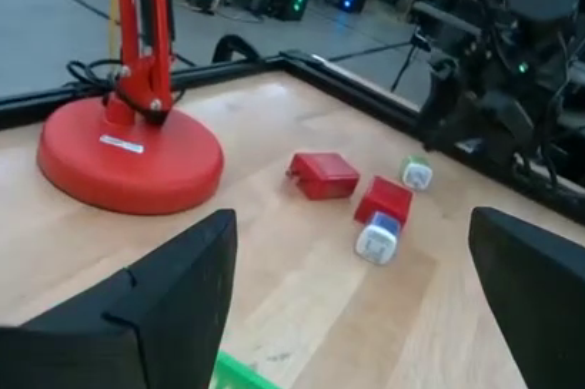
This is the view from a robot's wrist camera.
the red plug block @ <323, 173> forward offset from the fingertips along the gripper's axis:
304 mm.
